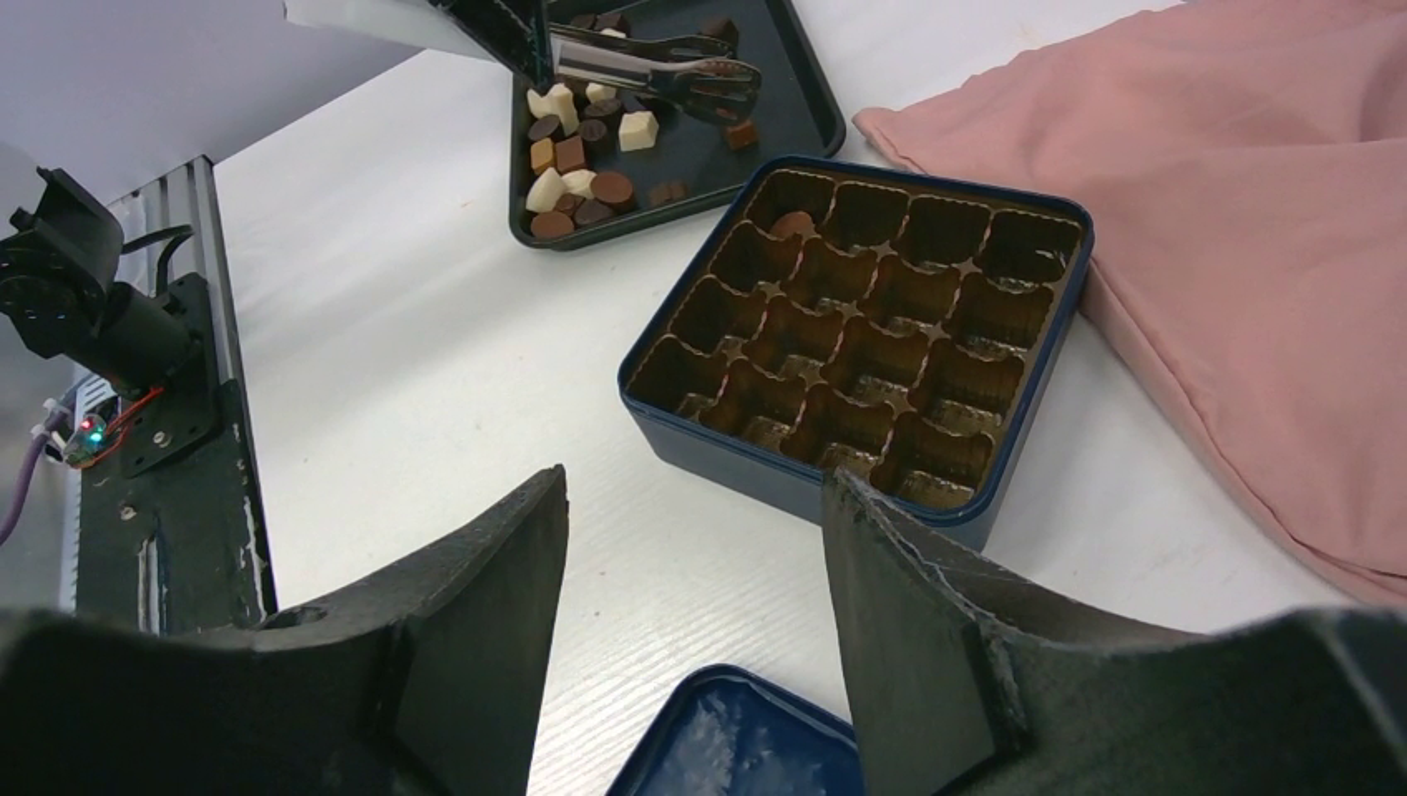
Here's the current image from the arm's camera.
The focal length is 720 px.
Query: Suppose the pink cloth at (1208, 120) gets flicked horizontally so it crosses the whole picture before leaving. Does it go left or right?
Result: left
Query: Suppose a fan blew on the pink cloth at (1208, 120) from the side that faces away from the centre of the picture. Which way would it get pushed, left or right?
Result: left
